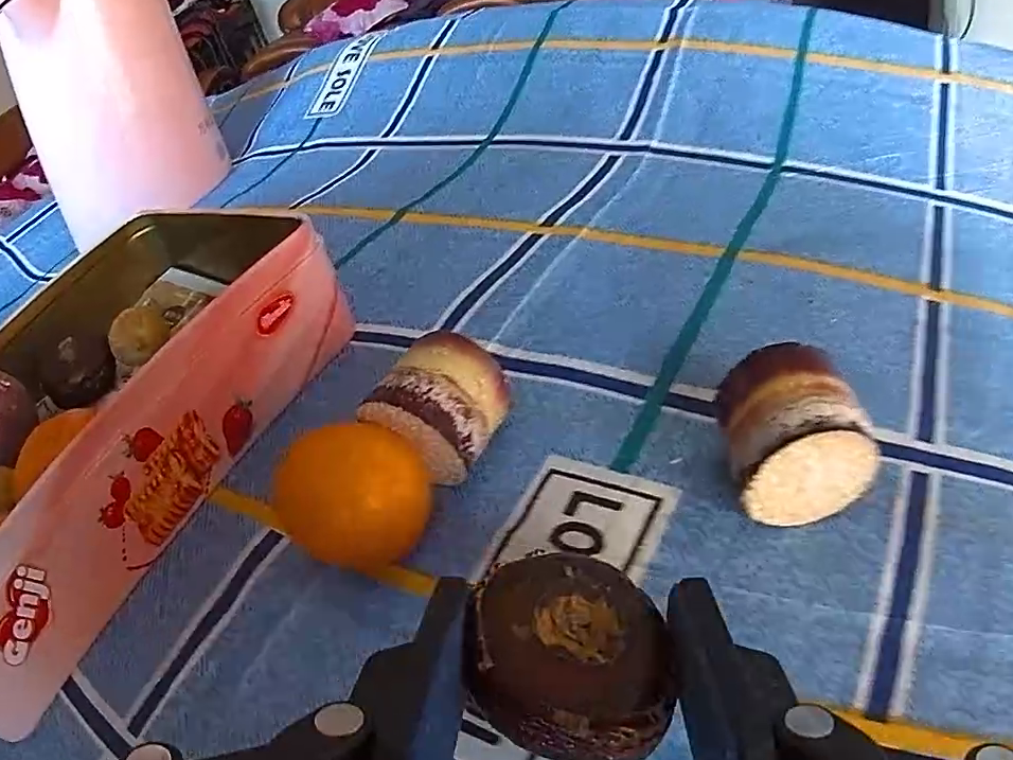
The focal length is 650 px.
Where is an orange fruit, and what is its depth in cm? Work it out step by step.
Pixel: (350, 490)
Edges: (337, 565), (366, 423)
Apparent size = √((366 - 337)² + (565 - 423)²) = 145 px
True size ≈ 3.4 cm
Depth = focal length × true size / apparent size = 650 × 3.4 / 145 = 15.2 cm
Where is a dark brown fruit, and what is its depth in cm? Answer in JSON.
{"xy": [568, 648], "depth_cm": 10.1}
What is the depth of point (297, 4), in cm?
293.9
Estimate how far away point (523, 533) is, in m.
0.158
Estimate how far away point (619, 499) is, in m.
0.162
